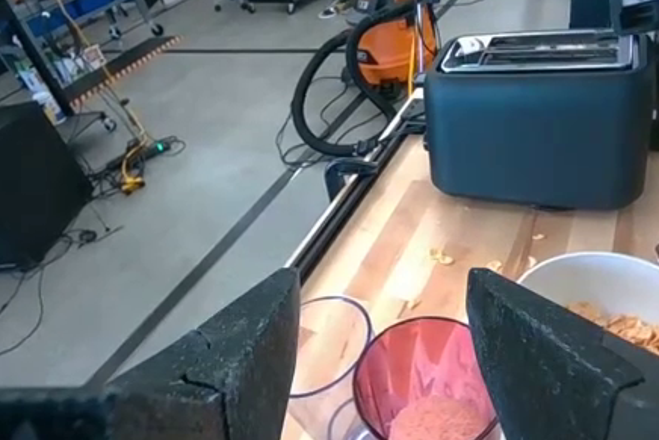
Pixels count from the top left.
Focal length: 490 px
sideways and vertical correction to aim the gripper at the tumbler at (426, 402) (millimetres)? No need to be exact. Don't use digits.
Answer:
fifty-one millimetres right, one hundred ninety-five millimetres down
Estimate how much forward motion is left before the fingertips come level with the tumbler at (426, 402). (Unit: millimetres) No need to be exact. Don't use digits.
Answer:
one hundred seventy-nine millimetres
